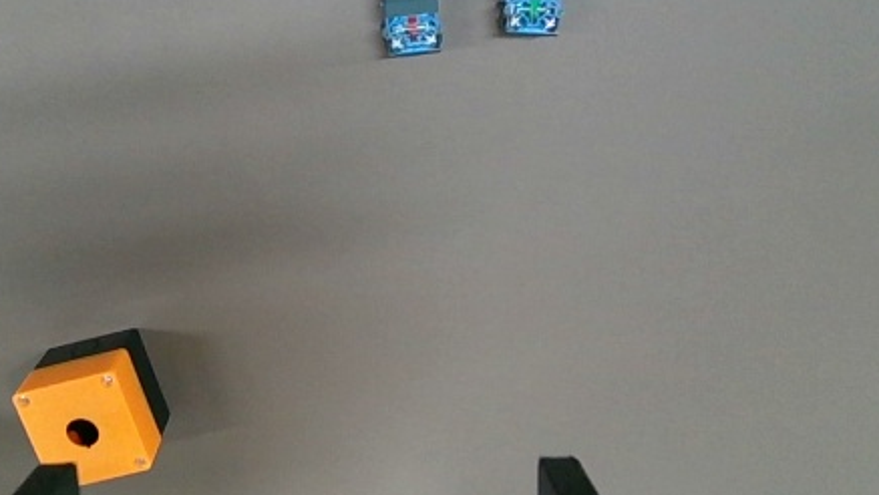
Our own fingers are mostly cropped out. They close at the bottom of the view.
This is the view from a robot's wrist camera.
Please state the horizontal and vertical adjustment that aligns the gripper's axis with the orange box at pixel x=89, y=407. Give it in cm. 16.4 cm to the left and 12.2 cm down.
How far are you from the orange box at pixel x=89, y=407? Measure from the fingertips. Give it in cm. 39.2 cm.
